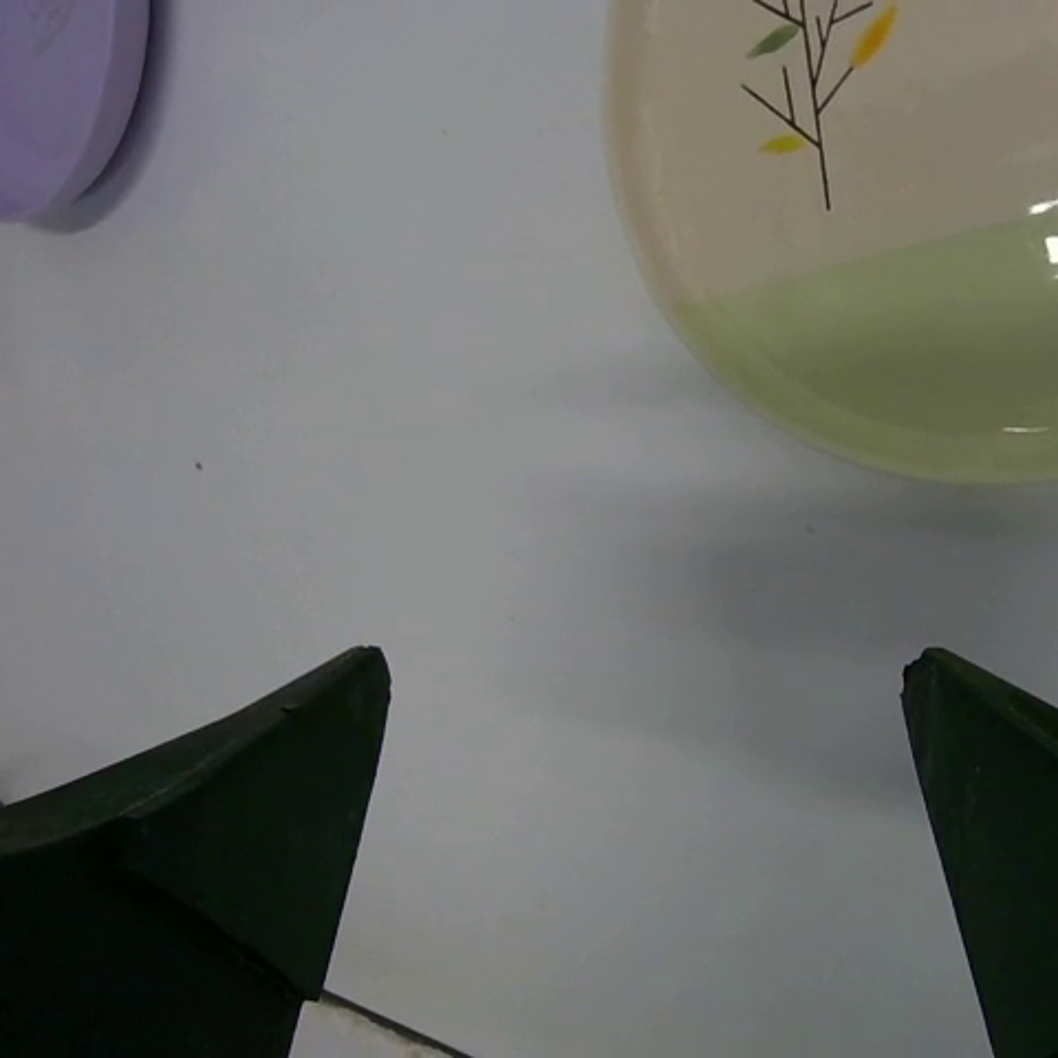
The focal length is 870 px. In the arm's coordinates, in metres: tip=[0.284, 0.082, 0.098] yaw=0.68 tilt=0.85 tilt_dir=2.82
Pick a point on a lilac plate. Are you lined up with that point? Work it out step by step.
Lilac plate: pixel (38, 76)
Going straight down, the gripper lands at: (854, 557)
Error right in the image ≈ -0.384 m
Error up in the image ≈ 0.190 m
Image right, in the arm's axes = (cos(yaw), sin(yaw)) = (cos(0.68), sin(0.68)) = (0.778, 0.629)
Image up, in the arm's axes = (-sin(yaw), cos(yaw)) = (-0.629, 0.778)
Move = error right · image right + error up · image up = -0.384 · (0.778, 0.629) + 0.190 · (-0.629, 0.778) = (-0.418, -0.094) m
Target = tip + move = (0.284, 0.082) + (-0.418, -0.094) = (-0.134, -0.012) m
Distance to move = √((-0.418)² + (-0.094)²) = 0.428 m
Lined up (within 0.02 m)? 0.428 ≥ 0.02, so no
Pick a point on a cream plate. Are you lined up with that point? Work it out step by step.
Cream plate: pixel (1012, 241)
Going straight down, the gripper lands at: (854, 557)
Error right in the image ≈ 0.038 m
Error up in the image ≈ 0.081 m
Image right, in the arm's axes = (cos(yaw), sin(yaw)) = (cos(0.68), sin(0.68)) = (0.778, 0.629)
Image up, in the arm's axes = (-sin(yaw), cos(yaw)) = (-0.629, 0.778)
Move = error right · image right + error up · image up = 0.038 · (0.778, 0.629) + 0.081 · (-0.629, 0.778) = (-0.021, 0.087) m
Target = tip + move = (0.284, 0.082) + (-0.021, 0.087) = (0.263, 0.169) m
Distance to move = √((-0.021)² + 0.087²) = 0.089 m
Lined up (within 0.02 m)? 0.089 ≥ 0.02, so no
